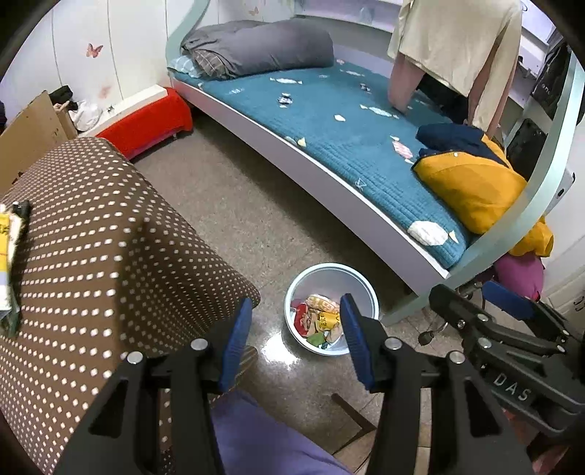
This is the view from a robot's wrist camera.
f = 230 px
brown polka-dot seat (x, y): x=110, y=249
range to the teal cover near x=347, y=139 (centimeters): 64.4
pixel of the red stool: x=146, y=121
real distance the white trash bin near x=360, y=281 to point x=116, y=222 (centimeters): 57.7
